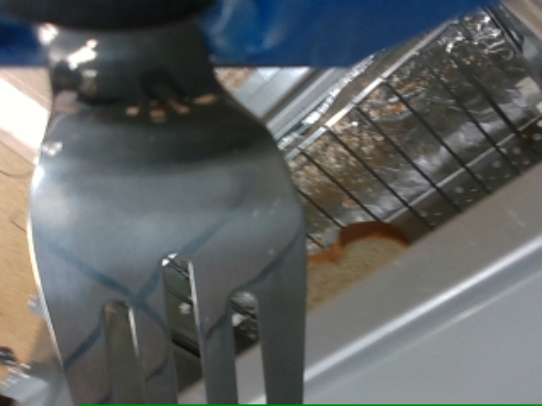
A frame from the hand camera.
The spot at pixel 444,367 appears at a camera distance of 18.8 cm.
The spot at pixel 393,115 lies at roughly 32.2 cm from the camera.
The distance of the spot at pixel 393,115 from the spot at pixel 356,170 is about 4.3 cm.
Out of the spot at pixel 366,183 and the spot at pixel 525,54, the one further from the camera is the spot at pixel 366,183.
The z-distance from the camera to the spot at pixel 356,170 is 34.3 cm.
